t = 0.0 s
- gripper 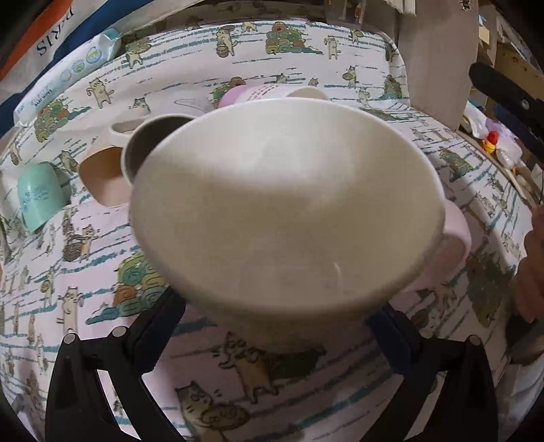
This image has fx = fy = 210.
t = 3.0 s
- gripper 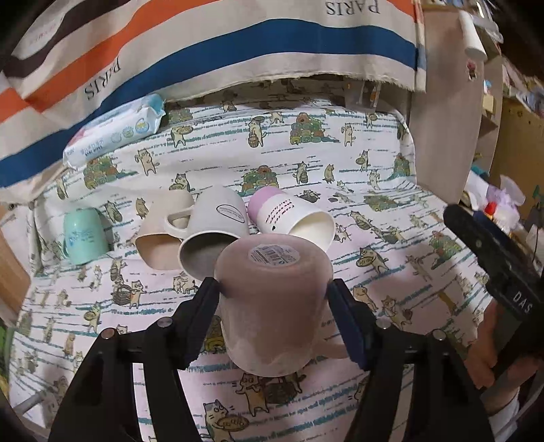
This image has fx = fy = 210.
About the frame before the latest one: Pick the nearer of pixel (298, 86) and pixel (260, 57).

pixel (298, 86)

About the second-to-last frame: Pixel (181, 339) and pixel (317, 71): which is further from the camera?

pixel (317, 71)

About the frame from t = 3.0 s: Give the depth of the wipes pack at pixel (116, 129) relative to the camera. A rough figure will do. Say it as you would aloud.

two hundred forty-three millimetres

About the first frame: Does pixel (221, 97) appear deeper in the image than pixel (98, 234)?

yes

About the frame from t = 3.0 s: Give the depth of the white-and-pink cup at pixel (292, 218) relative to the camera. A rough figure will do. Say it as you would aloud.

two hundred sixteen millimetres

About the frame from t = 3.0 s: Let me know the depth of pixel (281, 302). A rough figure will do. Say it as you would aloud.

one hundred one millimetres

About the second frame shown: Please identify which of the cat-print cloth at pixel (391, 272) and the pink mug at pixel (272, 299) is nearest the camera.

the pink mug

